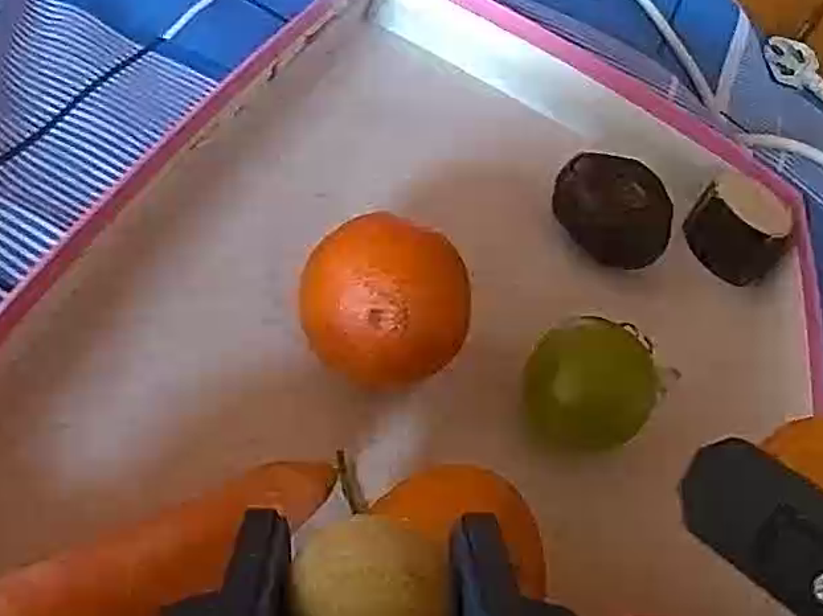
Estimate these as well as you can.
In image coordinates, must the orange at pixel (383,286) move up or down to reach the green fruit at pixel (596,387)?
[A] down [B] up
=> A
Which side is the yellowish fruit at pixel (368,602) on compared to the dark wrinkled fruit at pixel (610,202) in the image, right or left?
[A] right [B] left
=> B
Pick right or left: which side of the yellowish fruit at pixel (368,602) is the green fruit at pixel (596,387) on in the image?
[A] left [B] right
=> B
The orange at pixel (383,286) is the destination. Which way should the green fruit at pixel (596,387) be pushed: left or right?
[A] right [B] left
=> B
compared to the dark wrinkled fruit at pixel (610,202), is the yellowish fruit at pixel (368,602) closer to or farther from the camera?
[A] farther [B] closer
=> B
